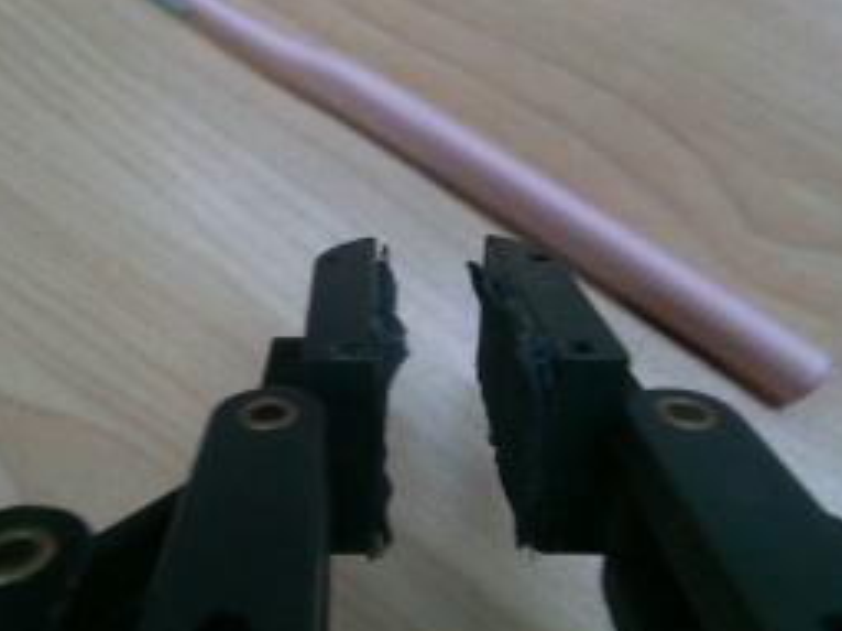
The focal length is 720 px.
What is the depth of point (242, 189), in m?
0.16
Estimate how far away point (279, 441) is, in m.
0.07
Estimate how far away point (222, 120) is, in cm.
17.0
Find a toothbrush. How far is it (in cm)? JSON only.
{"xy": [747, 345], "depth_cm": 12.7}
